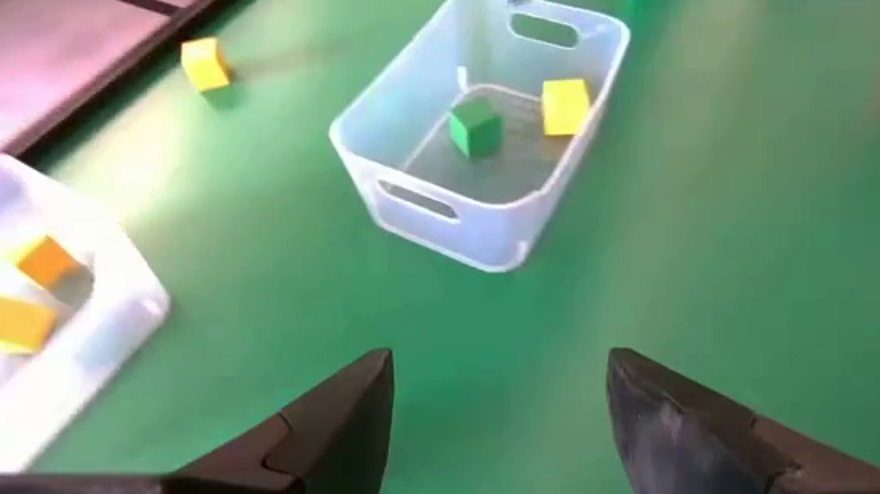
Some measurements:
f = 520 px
Suppose the image is mirrored so that its top and bottom trade places. Is the yellow wedge block at column 12, row 322 then on the right or left side?
Answer: left
Once the picture is given a quarter turn to the right, is the yellow wedge block at column 12, row 322 positioned higher or lower than the green block at column 474, row 122?
Answer: higher
